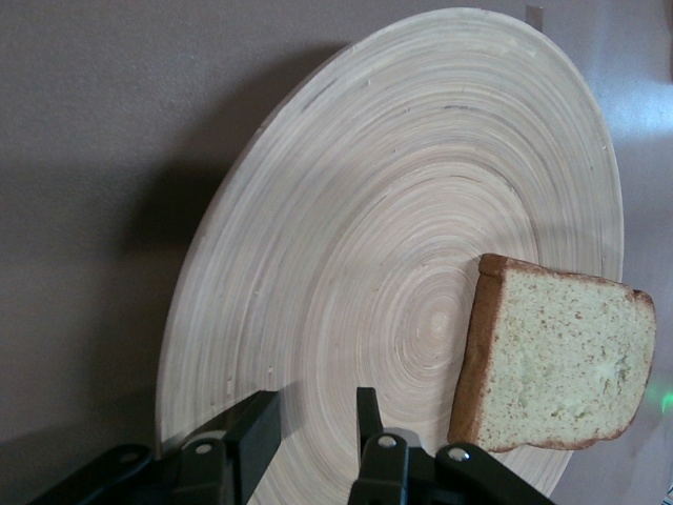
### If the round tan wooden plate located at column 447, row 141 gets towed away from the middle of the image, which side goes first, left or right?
right

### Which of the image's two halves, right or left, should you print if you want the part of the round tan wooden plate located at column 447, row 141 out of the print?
left

